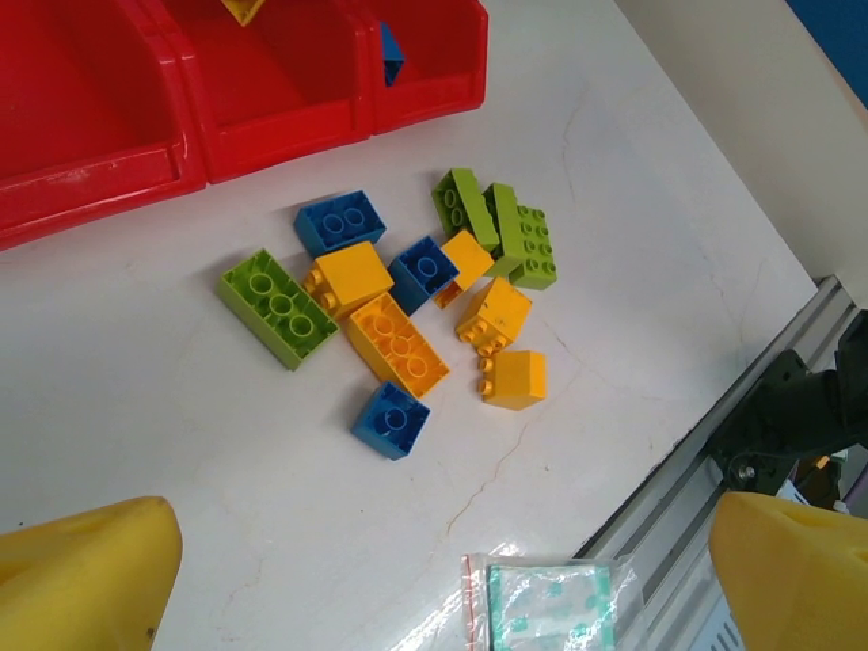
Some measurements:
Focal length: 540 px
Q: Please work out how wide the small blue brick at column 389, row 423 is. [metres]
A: My estimate is 0.035 metres.
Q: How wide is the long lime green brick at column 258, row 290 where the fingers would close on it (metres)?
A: About 0.036 metres.
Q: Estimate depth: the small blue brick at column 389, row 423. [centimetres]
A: Around 30.5 centimetres.
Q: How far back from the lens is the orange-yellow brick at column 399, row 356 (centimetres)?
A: Roughly 31.7 centimetres.
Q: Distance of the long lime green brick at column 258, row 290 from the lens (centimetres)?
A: I'd say 30.0 centimetres.
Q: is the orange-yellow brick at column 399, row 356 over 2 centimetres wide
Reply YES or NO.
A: YES
